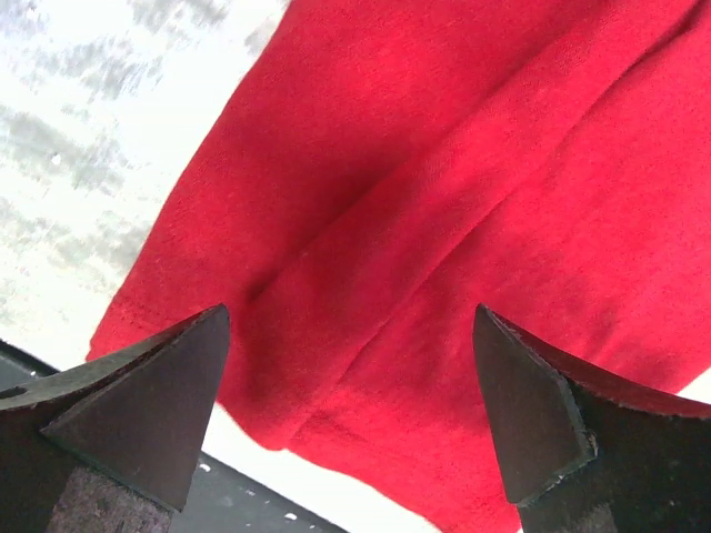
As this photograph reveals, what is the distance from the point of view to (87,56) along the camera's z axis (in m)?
0.14

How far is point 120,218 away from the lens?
0.519 feet

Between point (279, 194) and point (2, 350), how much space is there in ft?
0.45

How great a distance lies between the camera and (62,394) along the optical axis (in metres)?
0.07

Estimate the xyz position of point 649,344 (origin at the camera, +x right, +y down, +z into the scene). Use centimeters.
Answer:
(12.3, 3.5, 18.7)

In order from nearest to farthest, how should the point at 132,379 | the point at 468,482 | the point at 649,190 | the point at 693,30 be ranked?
the point at 132,379, the point at 693,30, the point at 649,190, the point at 468,482

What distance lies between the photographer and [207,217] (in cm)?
15.3

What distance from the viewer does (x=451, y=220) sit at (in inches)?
5.90

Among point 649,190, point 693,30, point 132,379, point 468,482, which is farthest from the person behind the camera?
point 468,482

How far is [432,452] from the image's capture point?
0.667 ft

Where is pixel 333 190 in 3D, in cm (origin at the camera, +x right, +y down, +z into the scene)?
(-1.1, -2.6, 15.3)

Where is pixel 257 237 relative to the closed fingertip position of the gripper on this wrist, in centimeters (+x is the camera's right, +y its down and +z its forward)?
(-3.3, -2.8, 0.8)

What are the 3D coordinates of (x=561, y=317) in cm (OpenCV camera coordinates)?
(8.2, 2.2, 18.0)

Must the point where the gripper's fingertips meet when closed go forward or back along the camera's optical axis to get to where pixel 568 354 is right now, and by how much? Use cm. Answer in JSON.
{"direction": "back", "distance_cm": 4.8}

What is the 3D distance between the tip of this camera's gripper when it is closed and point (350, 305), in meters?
0.009

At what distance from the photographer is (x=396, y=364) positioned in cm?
18.3

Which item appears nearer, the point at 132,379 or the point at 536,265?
the point at 132,379

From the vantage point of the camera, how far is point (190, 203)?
0.492 feet

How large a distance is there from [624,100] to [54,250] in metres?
0.21

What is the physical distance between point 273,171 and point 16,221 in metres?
0.10

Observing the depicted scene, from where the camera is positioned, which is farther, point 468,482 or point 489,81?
point 468,482

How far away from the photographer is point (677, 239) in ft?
0.55

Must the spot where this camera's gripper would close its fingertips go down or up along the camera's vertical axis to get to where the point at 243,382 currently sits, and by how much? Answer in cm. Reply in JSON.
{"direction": "down", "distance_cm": 2.8}

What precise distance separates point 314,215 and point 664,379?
6.72 inches

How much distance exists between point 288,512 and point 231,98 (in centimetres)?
19.8

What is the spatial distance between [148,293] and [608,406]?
146mm

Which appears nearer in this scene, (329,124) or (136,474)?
(136,474)
